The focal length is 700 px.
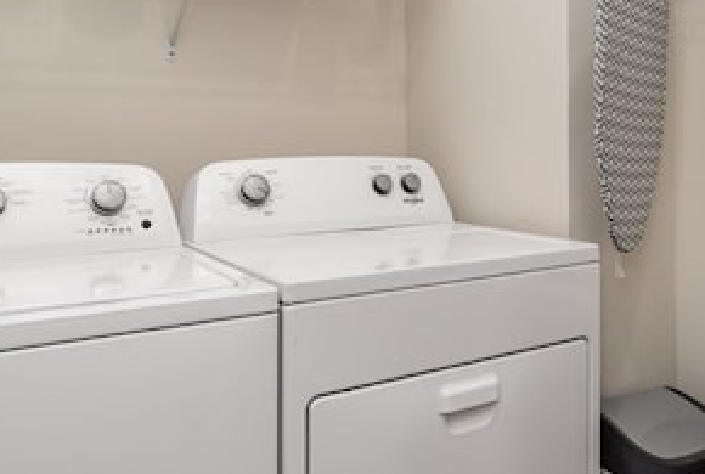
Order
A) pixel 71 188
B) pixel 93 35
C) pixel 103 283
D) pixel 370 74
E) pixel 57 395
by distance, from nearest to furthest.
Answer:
pixel 57 395
pixel 103 283
pixel 71 188
pixel 93 35
pixel 370 74

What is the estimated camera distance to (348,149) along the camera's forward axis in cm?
213

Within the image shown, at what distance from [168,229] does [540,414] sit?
0.84 m

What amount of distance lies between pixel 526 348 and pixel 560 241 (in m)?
0.27

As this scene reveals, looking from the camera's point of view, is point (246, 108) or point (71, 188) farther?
point (246, 108)

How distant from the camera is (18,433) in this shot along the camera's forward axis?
3.18 ft

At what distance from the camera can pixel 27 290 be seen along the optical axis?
3.70ft

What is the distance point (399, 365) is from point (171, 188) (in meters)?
0.93

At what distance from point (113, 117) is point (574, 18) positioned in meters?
1.16

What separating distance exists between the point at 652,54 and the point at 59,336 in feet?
4.61

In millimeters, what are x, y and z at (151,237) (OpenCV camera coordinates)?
(-404, -10, 1496)

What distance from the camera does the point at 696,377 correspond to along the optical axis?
181 cm

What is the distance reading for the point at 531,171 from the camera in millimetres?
1697

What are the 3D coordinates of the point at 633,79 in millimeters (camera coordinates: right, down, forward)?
(667, -375, 1582)

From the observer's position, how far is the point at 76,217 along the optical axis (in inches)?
57.0

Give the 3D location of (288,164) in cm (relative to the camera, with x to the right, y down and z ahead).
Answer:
(-15, -18, 170)

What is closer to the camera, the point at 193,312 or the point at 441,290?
the point at 193,312

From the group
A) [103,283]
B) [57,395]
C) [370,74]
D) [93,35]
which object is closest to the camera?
[57,395]

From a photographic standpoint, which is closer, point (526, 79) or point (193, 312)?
point (193, 312)

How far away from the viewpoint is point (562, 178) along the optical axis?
1609 millimetres

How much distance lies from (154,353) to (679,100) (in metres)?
1.42

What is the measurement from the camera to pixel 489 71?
1798 millimetres

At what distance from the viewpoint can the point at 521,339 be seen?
1.36m
